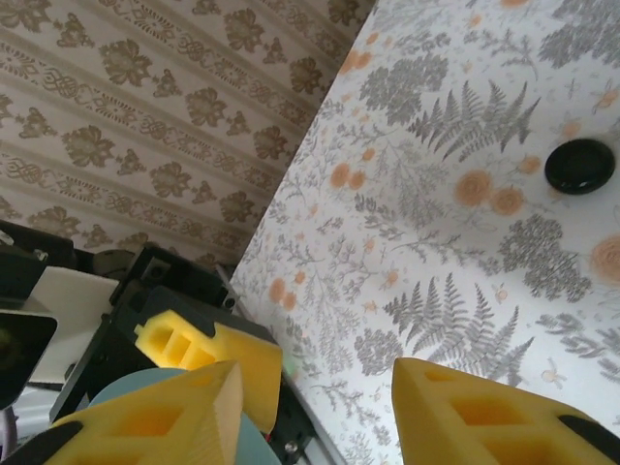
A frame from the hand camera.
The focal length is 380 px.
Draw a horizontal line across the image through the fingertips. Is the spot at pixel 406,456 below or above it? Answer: Below.
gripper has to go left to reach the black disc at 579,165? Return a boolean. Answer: False
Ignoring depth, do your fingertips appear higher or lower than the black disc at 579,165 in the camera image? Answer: Lower.
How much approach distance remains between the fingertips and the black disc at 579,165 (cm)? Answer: 22.9 centimetres.
